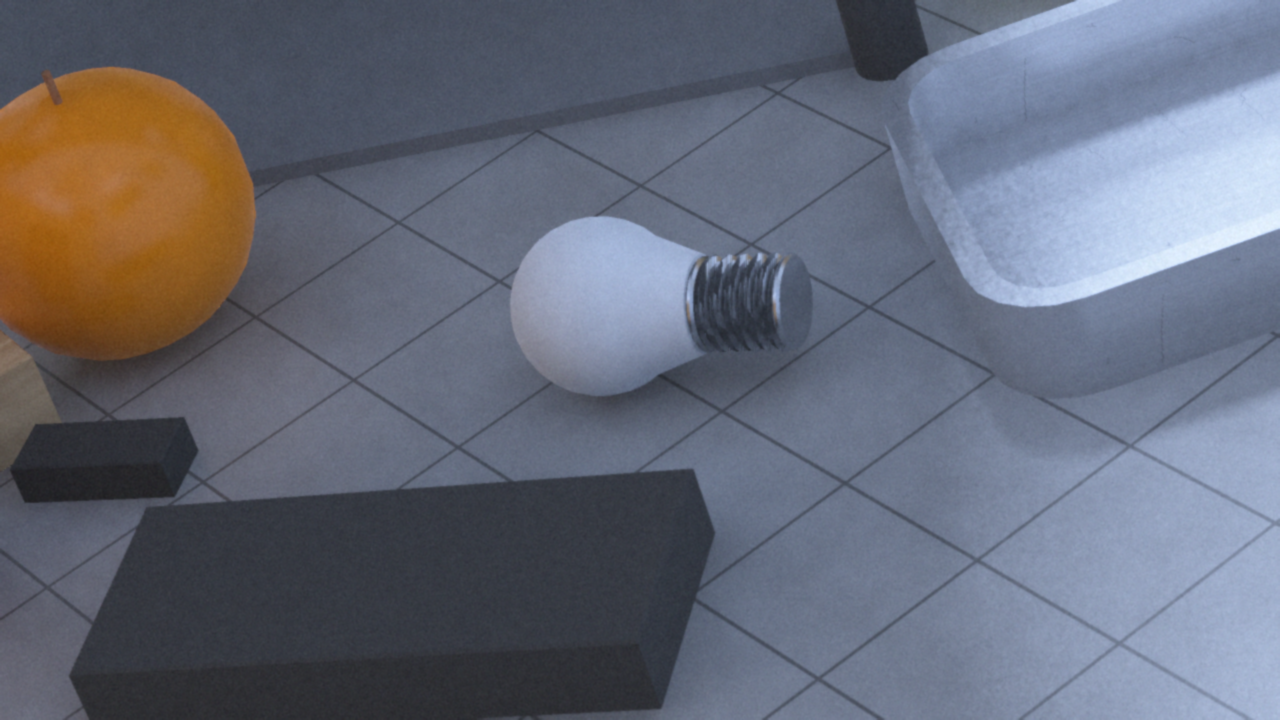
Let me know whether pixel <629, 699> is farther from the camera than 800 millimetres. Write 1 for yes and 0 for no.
1
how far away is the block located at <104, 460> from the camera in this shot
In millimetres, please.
1139
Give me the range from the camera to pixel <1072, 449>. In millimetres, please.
1052
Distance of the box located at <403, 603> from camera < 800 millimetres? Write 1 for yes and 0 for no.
0
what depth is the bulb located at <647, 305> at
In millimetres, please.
1091
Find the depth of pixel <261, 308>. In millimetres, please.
1200
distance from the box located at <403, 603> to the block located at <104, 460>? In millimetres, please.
137
